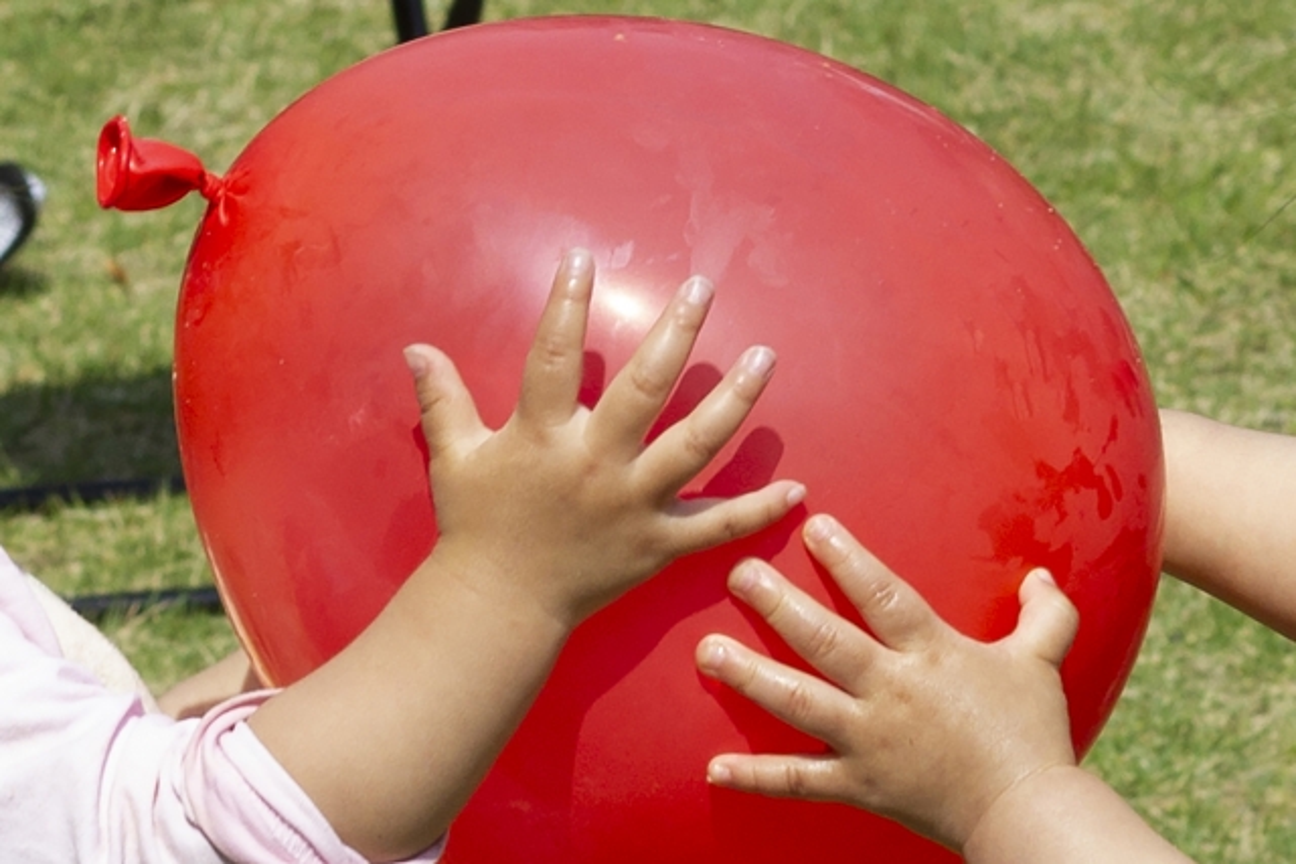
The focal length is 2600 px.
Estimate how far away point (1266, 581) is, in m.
0.888
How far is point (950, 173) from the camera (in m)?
0.753
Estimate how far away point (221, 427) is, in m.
0.746
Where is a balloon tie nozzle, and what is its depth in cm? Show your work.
Location: (148, 170)
Edges: (98, 158), (223, 189)
Span in pixels = sqrt((223 - 98)^2 + (189 - 158)^2) = 129 px
Real span ≈ 3.8 cm
Depth = focal length * real span / span in pixels = 2600 * 3.8 / 129 = 76.6 cm
